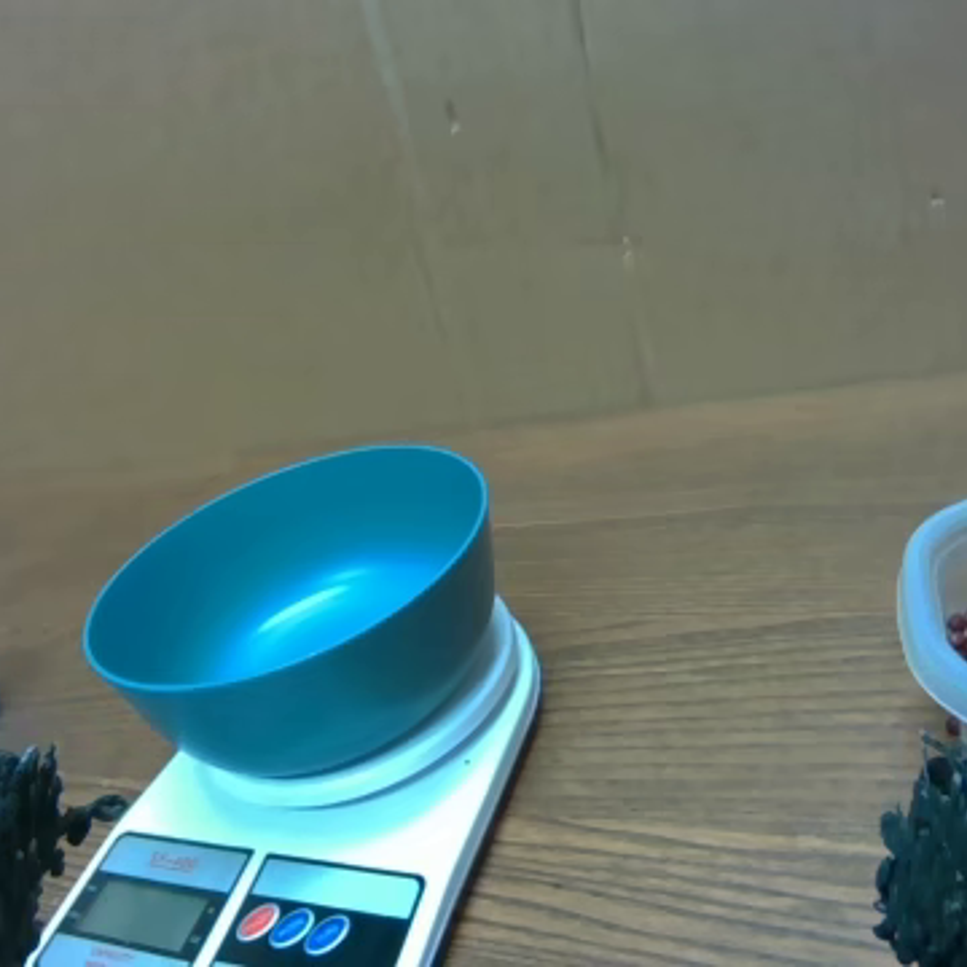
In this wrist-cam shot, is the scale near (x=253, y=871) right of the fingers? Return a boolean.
false
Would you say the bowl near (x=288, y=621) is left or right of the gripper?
left
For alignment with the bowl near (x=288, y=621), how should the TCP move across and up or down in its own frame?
left by 9.7 cm; down by 16.5 cm
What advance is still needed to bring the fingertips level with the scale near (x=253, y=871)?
15.5 cm
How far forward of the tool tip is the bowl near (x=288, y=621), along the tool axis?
28.0 cm
